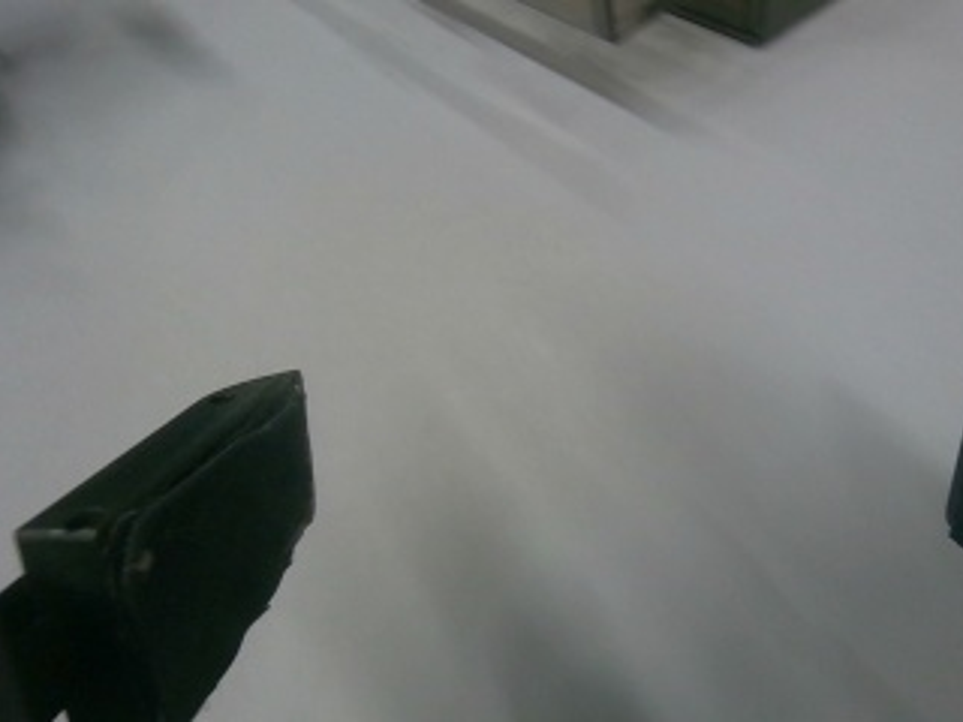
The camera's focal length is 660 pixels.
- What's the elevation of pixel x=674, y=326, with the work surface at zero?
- About 0.0 centimeters
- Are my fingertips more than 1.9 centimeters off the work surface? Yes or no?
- Yes
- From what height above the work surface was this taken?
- About 13.4 centimeters
